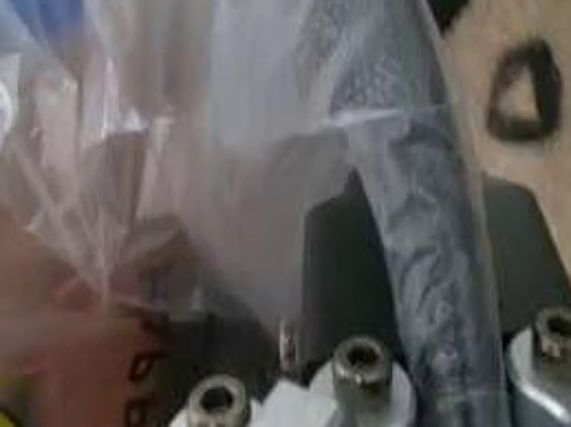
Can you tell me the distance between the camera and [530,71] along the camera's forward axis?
525 millimetres

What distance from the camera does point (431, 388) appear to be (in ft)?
0.301

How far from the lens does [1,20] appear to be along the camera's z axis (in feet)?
0.618

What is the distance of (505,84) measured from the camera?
53.7 cm

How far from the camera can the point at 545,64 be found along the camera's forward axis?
1.696ft

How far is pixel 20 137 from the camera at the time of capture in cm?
20.2

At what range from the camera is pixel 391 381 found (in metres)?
0.090

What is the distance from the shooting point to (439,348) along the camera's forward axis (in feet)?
0.301
